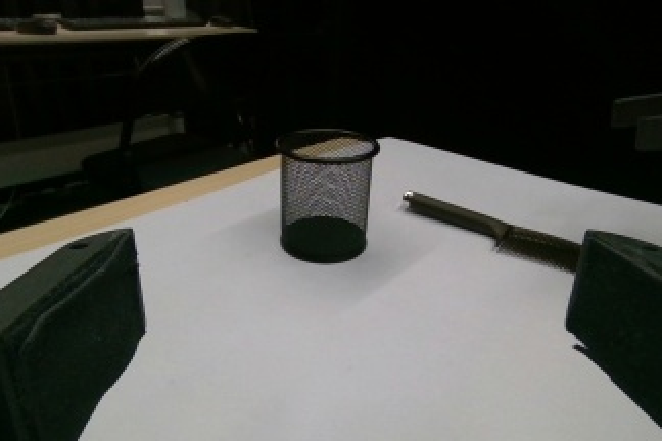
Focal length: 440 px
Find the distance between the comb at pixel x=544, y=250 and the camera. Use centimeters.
Maybe 42.1 cm.
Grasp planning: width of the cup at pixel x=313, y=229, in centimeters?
Just about 7.4 cm.
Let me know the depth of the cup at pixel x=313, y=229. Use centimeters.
Roughly 38.3 cm from the viewpoint.
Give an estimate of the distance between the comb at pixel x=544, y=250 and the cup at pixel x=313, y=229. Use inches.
8.8 in or so.
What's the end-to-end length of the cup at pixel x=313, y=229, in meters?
0.126 m or so.
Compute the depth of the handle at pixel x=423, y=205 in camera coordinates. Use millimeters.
Depth: 481 mm.
